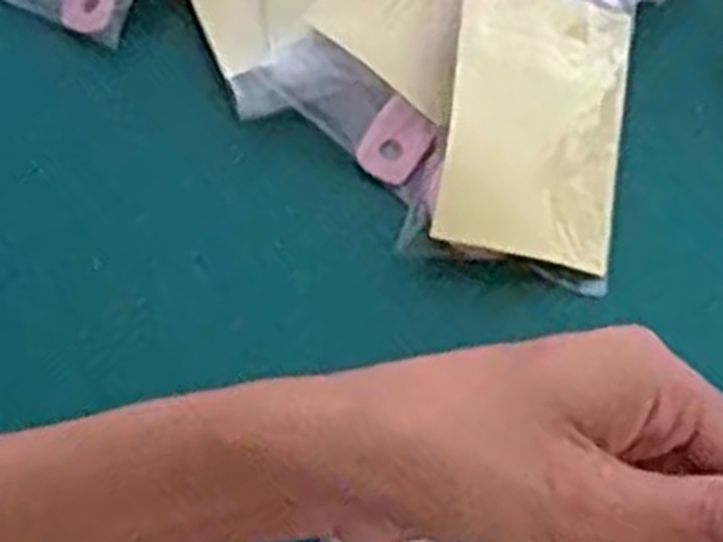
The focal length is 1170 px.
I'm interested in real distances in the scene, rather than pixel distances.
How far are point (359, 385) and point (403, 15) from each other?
169 mm

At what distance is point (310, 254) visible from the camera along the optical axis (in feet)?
1.22

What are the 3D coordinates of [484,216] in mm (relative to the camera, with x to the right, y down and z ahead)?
(38, -17, 370)

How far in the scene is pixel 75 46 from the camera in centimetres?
41.0

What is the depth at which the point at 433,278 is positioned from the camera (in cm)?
37.1

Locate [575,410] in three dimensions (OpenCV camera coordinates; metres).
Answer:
(0.047, 0.031, 0.266)

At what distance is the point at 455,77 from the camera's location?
0.38 m

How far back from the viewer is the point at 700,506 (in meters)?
0.26

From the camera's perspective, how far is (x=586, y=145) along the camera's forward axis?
385 millimetres

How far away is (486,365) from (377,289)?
10.2 cm

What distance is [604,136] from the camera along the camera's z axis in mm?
388

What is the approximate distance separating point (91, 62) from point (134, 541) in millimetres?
195

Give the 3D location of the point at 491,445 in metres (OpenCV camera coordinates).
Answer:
(0.028, 0.038, 0.259)

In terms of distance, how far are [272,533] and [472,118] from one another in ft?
0.51

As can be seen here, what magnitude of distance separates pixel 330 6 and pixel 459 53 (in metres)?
0.05

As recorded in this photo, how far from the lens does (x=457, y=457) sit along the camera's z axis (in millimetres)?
257

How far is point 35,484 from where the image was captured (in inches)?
10.76
